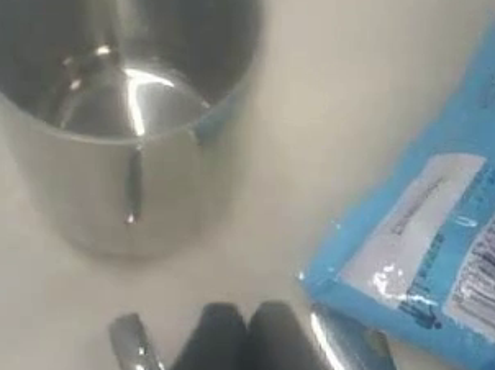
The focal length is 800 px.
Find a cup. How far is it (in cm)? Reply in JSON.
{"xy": [115, 9], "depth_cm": 21.5}
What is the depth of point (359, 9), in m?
0.283
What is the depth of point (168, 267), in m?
0.233
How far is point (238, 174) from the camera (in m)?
0.237
